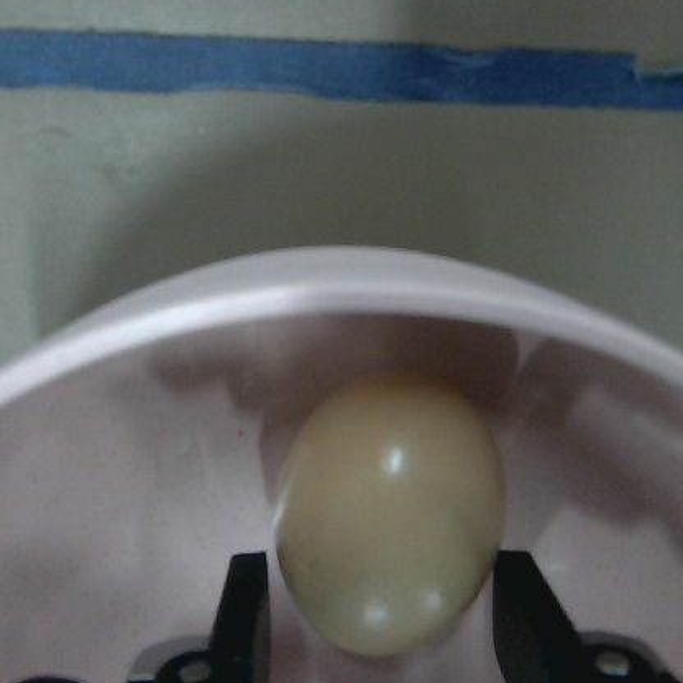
Image vertical correction to aim the fingers at the egg at column 389, row 508:
up
the egg at column 389, row 508 distance from lens:
5.0 inches
